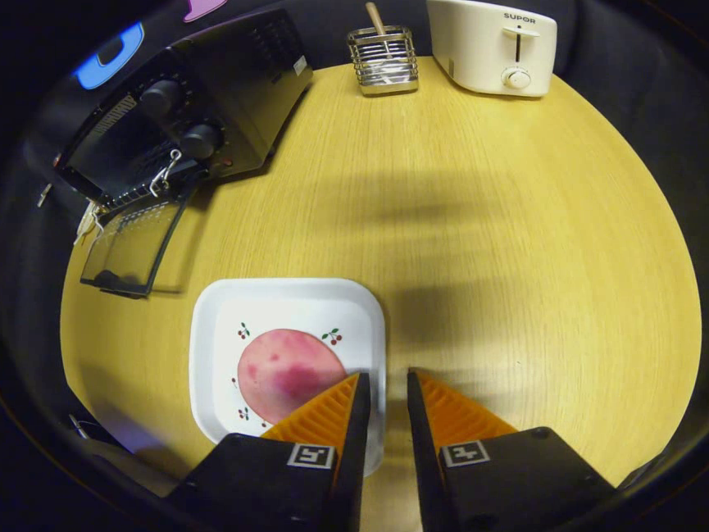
Prompt: Are the camera and the spot at pixel (315, 375) separated by more than 100 mm? True or false?
Response: True.

Prompt: Are the camera and the pale yellow table @ (481, 231) separated by more than 200 mm? True or false?
Response: False.

Prompt: Are the camera and the black toaster oven @ (203, 108) separated by more than 100 mm? True or false?
Response: True.

Prompt: Are the camera and the spot at pixel (437, 87) separated by more than 190 mm? True or false?
Response: True.

Prompt: Are the camera and the white square plate @ (284, 305) separated by more than 100 mm? True or false?
Response: True.

